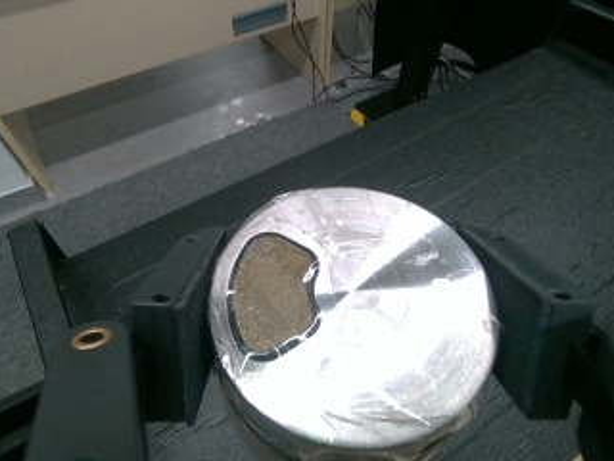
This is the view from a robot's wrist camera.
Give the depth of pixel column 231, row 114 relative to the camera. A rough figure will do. 192 centimeters
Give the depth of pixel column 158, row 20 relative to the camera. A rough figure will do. 138 centimeters
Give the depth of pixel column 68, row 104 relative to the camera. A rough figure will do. 192 centimeters
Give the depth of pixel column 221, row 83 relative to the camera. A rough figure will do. 205 centimeters
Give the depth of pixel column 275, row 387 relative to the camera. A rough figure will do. 7 centimeters
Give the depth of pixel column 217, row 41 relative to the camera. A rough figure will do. 154 centimeters
